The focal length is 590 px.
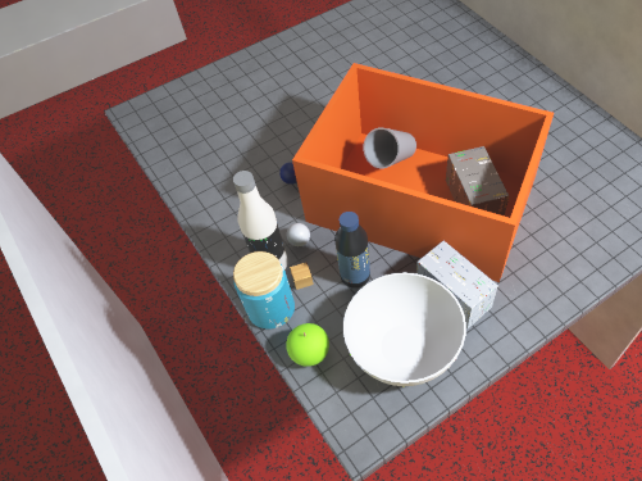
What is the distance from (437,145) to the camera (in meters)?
1.185

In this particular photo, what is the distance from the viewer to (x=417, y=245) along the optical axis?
3.418 feet

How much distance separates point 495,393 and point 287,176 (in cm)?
97.2

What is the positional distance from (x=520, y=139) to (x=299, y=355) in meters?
0.565

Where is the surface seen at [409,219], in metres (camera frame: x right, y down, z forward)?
(0.149, -0.035, 0.992)

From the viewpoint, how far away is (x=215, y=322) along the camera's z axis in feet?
6.386

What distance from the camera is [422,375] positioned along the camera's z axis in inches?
36.20

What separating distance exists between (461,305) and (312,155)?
0.367m

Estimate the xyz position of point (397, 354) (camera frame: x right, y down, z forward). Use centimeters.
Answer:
(12.6, 18.8, 96.0)

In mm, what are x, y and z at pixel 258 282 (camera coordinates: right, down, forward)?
(-96, 66, 927)

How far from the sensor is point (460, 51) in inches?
54.43

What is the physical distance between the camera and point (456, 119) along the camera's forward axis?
3.640 feet

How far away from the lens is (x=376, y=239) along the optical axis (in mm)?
1084

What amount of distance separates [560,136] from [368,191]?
493 millimetres

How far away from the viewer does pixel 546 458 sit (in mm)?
1571

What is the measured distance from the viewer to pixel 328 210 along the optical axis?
1.079 meters

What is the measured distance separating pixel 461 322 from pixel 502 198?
10.26 inches
